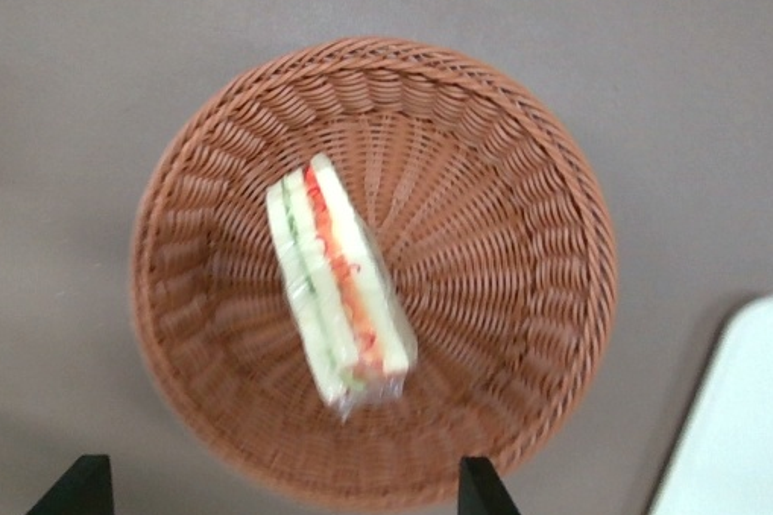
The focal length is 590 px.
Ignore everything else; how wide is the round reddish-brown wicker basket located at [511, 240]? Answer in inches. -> ~11.3 inches
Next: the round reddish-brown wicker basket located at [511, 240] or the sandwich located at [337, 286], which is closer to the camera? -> The sandwich
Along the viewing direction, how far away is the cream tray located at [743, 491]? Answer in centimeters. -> ~42.3 centimeters
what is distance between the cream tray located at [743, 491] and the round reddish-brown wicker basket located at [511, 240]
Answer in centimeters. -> ~25.7 centimeters
